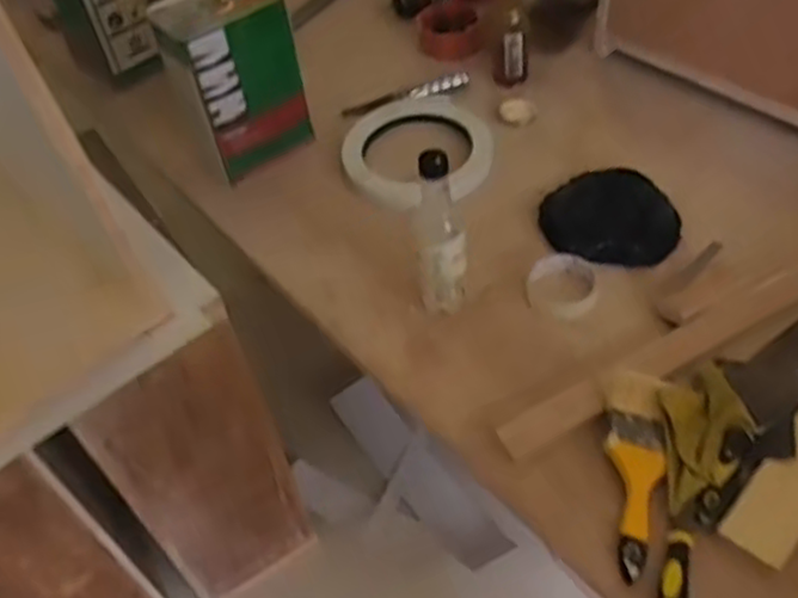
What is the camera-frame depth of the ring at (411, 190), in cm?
111.6
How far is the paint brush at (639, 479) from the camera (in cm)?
76.6
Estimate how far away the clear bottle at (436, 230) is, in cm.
87.3
